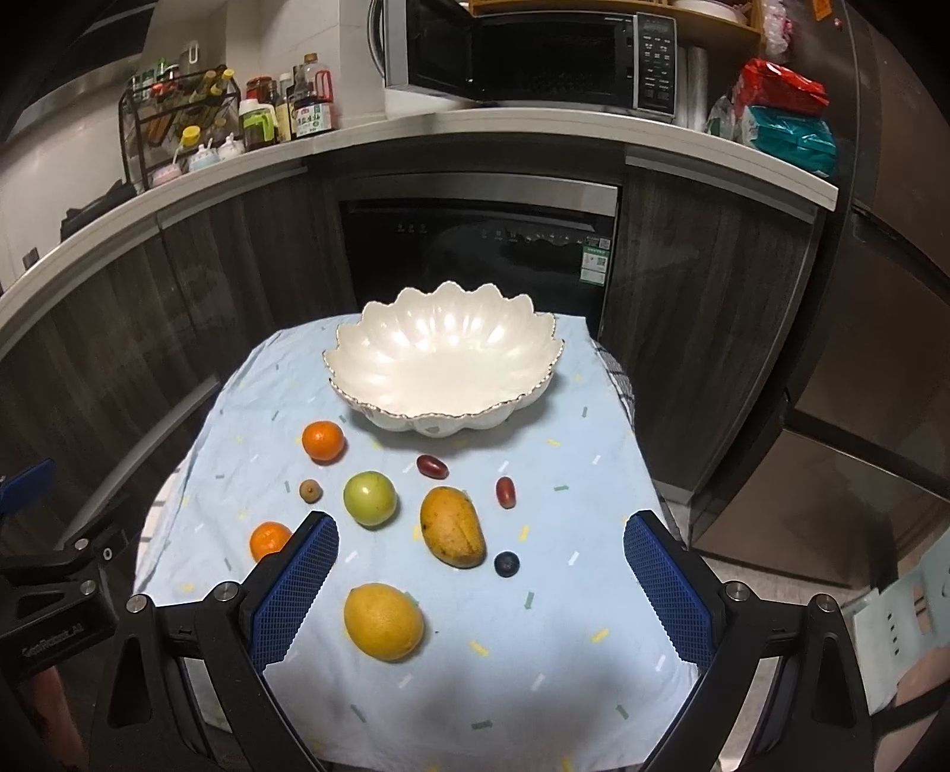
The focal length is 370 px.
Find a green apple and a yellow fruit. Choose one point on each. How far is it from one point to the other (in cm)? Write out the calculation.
Green apple: at (367, 494), depth ≈ 29.7 cm
Yellow fruit: at (384, 623), depth ≈ 20.9 cm
Offset in the image plane ≈ 7.7 cm
Depth offset = 29.7 − 20.9 = 8.8 cm
Straight-line distance = √(offset in the image plane² + depth offset²) = √(7.7² + 8.8²) = 11.7 cm
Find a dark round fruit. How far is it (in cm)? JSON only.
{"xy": [506, 561], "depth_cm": 28.1}
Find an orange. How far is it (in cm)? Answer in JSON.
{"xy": [325, 440], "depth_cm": 35.7}
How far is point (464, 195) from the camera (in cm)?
56.9
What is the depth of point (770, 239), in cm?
37.5
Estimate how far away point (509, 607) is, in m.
0.259
